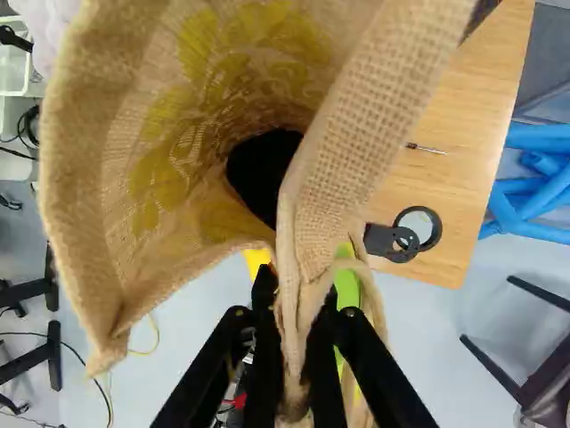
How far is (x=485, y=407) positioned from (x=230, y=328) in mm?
1771

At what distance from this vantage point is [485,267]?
1.069 metres

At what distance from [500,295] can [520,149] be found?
2.365ft

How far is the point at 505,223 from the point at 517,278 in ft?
1.481

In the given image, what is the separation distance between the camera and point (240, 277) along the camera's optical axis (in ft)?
4.143

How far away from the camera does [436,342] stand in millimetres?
1134

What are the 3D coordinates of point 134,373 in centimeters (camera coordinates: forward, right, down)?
(146.9, -112.2, 106.2)

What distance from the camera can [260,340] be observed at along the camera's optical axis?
106mm

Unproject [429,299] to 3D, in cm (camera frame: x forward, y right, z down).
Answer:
(112.3, 73.1, 40.7)

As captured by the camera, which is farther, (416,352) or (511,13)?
(416,352)

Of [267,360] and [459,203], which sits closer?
[267,360]

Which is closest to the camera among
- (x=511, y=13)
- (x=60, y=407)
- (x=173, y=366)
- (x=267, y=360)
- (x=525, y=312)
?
(x=267, y=360)

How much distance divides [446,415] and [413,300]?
27.62 inches

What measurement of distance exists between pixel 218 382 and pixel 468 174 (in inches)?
20.13

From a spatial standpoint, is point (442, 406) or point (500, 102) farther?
point (442, 406)

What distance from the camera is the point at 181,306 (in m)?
1.346

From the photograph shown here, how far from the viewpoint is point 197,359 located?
0.323 ft

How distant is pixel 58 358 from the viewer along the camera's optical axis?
1.549 metres

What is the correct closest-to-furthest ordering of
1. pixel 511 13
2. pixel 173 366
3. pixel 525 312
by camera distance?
pixel 511 13 → pixel 525 312 → pixel 173 366

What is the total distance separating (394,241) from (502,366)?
53.06 inches

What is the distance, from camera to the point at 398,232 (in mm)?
424

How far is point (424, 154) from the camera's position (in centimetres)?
41.3

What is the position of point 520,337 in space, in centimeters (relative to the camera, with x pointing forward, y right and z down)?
(106.3, 119.1, 59.9)
